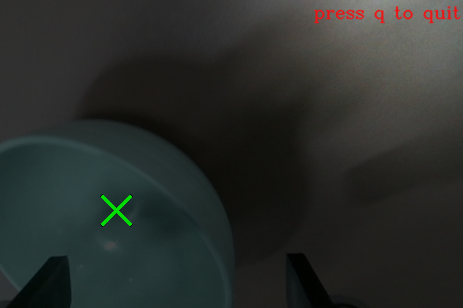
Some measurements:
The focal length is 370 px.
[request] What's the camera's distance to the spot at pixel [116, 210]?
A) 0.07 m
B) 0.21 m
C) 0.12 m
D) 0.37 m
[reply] B
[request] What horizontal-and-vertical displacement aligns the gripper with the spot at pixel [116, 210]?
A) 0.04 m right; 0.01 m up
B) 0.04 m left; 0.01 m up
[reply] B
